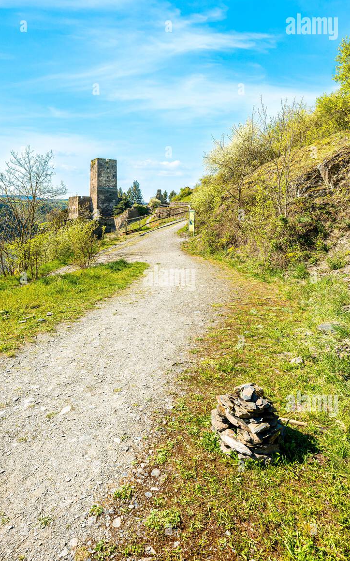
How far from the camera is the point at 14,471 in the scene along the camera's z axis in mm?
3318

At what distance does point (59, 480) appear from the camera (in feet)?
10.5

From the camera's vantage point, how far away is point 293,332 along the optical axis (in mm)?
7077

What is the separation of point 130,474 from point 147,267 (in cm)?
1375

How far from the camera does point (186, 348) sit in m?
6.63

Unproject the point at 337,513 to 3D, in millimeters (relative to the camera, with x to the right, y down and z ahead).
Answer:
(1593, 2289, 2725)

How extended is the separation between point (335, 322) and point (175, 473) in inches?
209

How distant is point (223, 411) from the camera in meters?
3.80

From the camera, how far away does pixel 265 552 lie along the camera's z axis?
7.97 ft

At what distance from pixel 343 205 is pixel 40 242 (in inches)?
575

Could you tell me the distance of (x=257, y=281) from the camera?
1292 centimetres

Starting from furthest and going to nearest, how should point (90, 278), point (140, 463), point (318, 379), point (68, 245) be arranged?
point (68, 245) > point (90, 278) > point (318, 379) > point (140, 463)

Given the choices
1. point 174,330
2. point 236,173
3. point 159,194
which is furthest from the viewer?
point 159,194

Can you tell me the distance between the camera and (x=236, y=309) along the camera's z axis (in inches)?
363

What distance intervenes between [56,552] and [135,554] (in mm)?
711

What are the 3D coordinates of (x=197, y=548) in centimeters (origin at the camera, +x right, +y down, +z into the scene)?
(21, 245, 248)

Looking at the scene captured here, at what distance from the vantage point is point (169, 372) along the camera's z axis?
5620 millimetres

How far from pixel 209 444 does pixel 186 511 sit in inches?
38.6

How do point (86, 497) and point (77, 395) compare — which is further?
point (77, 395)

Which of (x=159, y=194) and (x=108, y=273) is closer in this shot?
(x=108, y=273)

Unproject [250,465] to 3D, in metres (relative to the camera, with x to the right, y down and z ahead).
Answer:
(0.90, 2.21, 3.33)

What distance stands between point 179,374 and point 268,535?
3.11 m

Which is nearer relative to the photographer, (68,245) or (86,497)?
(86,497)
